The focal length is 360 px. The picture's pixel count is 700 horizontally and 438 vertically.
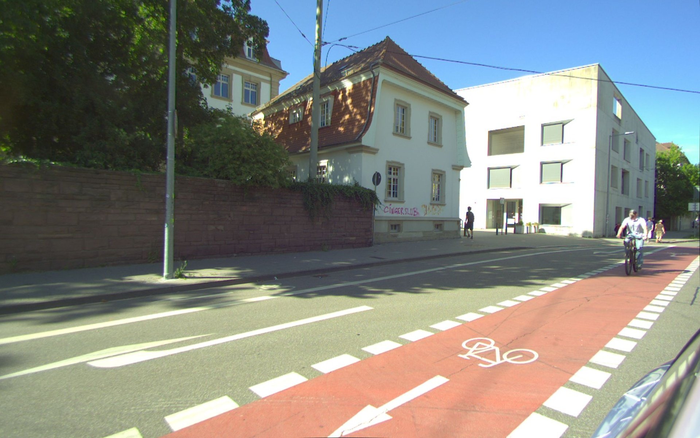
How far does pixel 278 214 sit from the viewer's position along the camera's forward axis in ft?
41.2

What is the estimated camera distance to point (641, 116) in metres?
40.3

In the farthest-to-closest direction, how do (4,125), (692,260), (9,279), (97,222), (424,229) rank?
(424,229) → (692,260) → (4,125) → (97,222) → (9,279)

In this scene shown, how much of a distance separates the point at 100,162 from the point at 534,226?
105 ft

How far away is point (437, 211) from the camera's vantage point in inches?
815

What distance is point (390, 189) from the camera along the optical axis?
59.4ft

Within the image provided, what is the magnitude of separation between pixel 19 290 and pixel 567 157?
3523 centimetres

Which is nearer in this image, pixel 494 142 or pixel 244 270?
pixel 244 270

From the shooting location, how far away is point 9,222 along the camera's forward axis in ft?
25.9

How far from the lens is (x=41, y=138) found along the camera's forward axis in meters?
11.5

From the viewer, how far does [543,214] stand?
1277 inches

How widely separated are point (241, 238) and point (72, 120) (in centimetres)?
548

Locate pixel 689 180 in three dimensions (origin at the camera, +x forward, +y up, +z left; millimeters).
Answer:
(48483, 4427, -46175)

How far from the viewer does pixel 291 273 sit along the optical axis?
9.34 meters

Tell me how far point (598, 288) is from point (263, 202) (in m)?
9.48

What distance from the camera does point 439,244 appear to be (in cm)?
1742

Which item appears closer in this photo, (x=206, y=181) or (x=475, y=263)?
(x=206, y=181)

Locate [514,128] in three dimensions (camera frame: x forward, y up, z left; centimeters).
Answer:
(3559, 813, -1665)

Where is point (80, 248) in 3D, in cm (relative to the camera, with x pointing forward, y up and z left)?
(878, -78, 642)

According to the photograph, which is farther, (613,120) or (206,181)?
(613,120)

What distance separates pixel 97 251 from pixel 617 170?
41.2m

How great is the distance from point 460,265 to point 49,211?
11003 mm

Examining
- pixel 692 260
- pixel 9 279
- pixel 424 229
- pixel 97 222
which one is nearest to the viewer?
pixel 9 279
